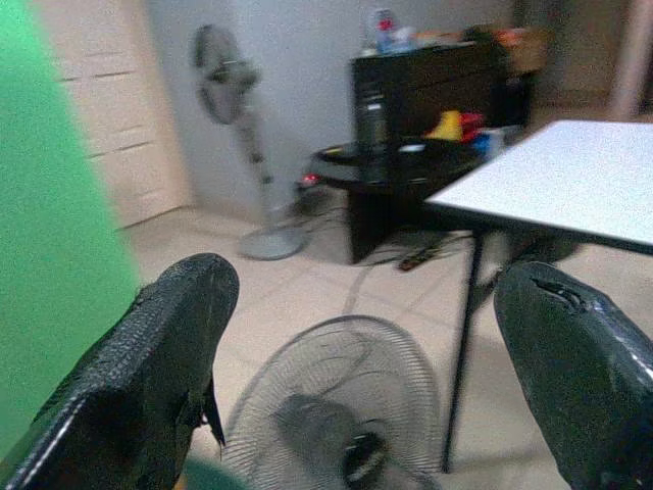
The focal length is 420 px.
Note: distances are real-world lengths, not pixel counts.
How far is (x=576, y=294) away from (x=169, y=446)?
0.243 ft

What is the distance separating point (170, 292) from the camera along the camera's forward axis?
7.2cm

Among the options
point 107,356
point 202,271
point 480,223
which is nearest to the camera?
point 107,356

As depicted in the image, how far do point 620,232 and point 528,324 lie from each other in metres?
0.53

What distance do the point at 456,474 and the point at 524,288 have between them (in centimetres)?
92.8

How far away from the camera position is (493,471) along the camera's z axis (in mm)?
851

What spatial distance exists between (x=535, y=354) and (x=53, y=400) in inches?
3.20

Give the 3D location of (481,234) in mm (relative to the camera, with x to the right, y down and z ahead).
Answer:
(228, -13, 631)

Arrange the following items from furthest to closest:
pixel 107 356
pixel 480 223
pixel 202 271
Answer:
pixel 480 223
pixel 202 271
pixel 107 356

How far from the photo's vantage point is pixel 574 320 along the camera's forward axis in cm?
7.0

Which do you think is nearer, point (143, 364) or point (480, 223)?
point (143, 364)

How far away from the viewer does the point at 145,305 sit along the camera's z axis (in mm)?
69

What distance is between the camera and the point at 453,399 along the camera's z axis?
2.522 ft

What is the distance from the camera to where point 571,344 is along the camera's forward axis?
0.231 feet

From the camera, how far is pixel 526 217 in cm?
58.1

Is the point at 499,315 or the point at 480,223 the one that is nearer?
the point at 499,315

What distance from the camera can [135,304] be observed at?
7.1 cm

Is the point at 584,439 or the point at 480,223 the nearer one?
the point at 584,439

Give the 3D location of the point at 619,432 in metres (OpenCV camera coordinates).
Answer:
(0.042, 0.027, 0.060)

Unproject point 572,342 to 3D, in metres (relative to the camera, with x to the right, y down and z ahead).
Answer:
(0.041, 0.017, 0.070)

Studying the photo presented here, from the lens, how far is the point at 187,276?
0.08 meters

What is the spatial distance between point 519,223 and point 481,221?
55mm

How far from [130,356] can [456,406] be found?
81.7 cm
